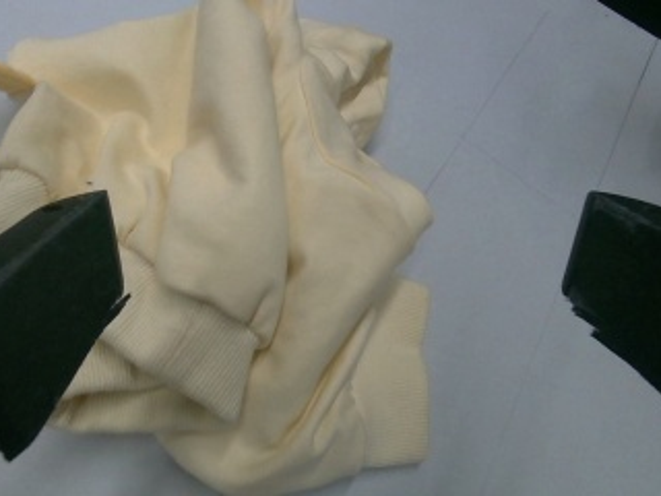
Please verify whether the lens is less than 9 cm from the point at (118, 151).
Answer:
no
Say the depth of the point at (350, 135). I need it in centimetres. Answer in a sentence.
Answer:
Its depth is about 19 cm.
How much more distant from the viewpoint is the point at (616, 166) than the point at (267, 189) (centimetres)? Tell me briefly.
Answer:
Estimated 16 cm.
